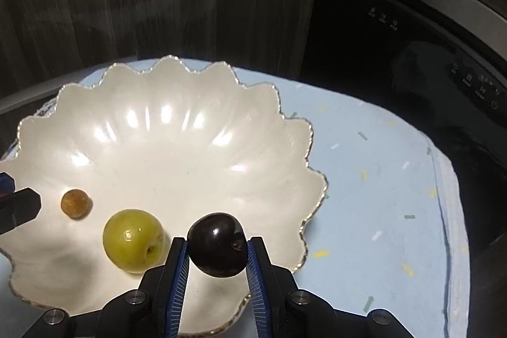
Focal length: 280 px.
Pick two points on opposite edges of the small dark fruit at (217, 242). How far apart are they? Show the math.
Physical size ≈ 2.8 cm
Endpoints: (217, 213), (217, 277)
Size in the image = 277 − 213 = 64 px
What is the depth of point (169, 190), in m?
0.258
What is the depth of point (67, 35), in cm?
43.4
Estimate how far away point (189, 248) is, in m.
0.118
